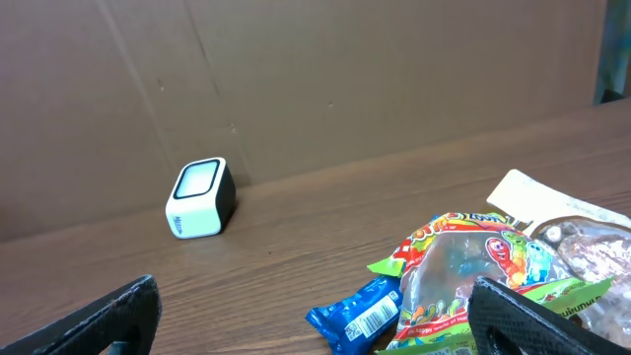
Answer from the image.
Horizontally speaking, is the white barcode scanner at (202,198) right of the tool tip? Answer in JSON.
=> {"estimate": false}
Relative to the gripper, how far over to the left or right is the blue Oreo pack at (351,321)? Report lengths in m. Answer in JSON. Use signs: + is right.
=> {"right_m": 0.031}
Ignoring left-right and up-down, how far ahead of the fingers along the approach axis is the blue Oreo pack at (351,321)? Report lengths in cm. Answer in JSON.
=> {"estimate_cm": 11.5}
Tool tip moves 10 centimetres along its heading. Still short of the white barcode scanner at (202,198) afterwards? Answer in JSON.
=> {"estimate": true}
